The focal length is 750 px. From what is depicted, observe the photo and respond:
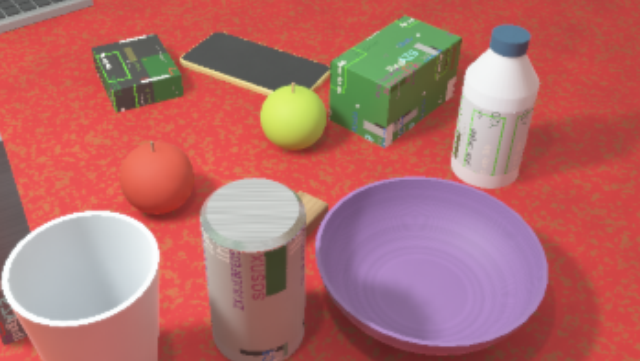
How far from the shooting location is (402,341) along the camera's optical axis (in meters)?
0.491

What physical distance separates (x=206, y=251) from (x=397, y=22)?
0.379m

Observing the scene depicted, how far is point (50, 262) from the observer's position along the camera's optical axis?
1.555 feet

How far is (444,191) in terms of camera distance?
2.001ft

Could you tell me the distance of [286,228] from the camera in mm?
456

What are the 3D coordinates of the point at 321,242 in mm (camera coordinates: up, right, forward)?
(-46, 1, 559)

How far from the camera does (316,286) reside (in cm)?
58.2

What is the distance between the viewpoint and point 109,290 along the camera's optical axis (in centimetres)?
50.7

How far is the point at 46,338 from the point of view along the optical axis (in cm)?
41.9

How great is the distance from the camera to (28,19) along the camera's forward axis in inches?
34.24

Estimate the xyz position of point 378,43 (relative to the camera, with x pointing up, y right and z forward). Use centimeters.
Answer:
(13.3, 5.6, 72.3)

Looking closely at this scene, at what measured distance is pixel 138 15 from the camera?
898 millimetres

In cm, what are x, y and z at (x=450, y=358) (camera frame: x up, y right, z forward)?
(-12.4, 9.0, 53.6)

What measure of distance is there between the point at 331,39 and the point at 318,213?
12.09 inches
